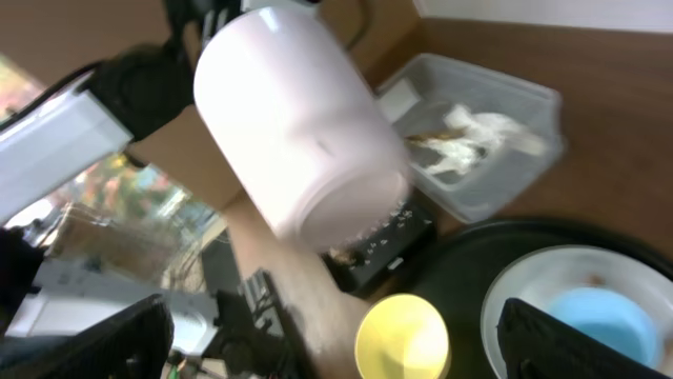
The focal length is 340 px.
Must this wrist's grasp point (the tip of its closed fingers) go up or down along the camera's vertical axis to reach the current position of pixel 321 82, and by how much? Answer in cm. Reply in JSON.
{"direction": "up", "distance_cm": 7.4}

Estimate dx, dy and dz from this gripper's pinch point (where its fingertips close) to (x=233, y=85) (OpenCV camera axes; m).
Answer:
(-0.038, -0.075, 0.037)

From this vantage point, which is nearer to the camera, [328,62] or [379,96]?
[328,62]

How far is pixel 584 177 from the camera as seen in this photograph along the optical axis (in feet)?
1.473

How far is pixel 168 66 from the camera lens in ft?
0.869

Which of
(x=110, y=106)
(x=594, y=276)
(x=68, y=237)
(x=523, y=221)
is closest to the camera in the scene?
(x=110, y=106)

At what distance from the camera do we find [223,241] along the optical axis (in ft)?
7.687

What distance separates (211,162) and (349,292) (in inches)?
22.97

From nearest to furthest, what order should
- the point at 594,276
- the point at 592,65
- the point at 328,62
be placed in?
the point at 328,62
the point at 594,276
the point at 592,65

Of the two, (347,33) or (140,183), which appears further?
(140,183)

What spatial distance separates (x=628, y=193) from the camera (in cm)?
40.9

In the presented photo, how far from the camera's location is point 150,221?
8.604ft

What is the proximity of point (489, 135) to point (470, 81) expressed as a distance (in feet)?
0.339

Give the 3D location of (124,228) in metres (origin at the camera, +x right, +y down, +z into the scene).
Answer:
(-1.597, 0.309, 2.591)

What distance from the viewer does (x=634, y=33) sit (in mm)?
536

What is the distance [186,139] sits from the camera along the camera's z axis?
864 millimetres

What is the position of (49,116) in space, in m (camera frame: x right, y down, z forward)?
(-0.215, -0.055, 0.257)

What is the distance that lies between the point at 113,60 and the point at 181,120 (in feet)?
2.009

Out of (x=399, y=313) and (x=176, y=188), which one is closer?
(x=399, y=313)

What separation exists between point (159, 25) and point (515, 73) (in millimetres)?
702

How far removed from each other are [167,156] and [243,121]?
830mm

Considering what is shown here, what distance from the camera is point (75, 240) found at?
231.9 cm

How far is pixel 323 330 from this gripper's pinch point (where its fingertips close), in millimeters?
486

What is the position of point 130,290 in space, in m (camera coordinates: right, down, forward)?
(-0.234, 0.117, 0.391)

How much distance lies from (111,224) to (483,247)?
2.791 meters

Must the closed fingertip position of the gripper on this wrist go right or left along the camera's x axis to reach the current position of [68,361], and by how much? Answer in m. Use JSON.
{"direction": "left", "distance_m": 0.047}

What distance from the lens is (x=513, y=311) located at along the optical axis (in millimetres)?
88
